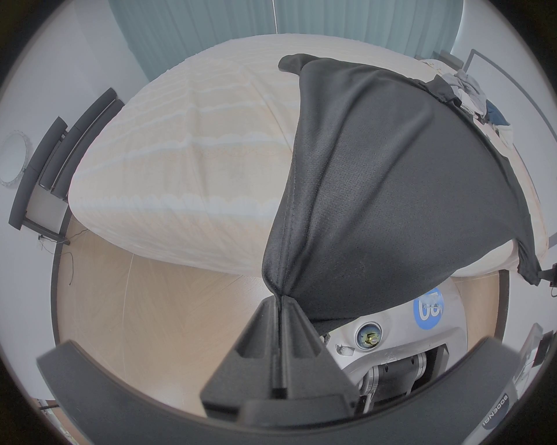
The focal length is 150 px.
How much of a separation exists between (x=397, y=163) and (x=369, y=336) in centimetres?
25.0

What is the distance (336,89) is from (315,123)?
86mm

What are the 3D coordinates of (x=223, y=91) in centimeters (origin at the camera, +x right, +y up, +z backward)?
(-8.8, 21.0, -18.5)

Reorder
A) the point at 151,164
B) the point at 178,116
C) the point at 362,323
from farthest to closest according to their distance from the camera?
1. the point at 362,323
2. the point at 178,116
3. the point at 151,164

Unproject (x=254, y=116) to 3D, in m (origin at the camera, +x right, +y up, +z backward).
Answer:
(-0.027, 0.121, -0.149)

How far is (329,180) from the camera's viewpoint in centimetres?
11.7

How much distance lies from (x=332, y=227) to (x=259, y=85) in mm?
229

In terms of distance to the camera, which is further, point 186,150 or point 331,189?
point 186,150

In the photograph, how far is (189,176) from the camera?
4.92 inches

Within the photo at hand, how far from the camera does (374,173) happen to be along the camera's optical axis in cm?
11.4

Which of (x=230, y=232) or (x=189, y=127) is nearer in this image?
(x=230, y=232)

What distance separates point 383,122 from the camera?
127mm

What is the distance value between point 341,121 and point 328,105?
0.031 m

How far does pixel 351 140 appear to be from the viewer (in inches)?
4.86

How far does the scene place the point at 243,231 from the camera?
11.9 centimetres

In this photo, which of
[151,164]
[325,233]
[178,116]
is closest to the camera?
[325,233]

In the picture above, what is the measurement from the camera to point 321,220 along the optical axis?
0.368ft

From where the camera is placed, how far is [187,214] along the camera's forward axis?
12.0cm

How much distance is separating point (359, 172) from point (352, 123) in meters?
0.063

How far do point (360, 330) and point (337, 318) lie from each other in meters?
0.144

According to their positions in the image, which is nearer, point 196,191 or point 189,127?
point 196,191

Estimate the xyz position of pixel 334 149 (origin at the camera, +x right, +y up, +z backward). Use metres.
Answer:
(0.051, 0.065, -0.122)

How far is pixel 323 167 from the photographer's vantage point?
0.115 meters
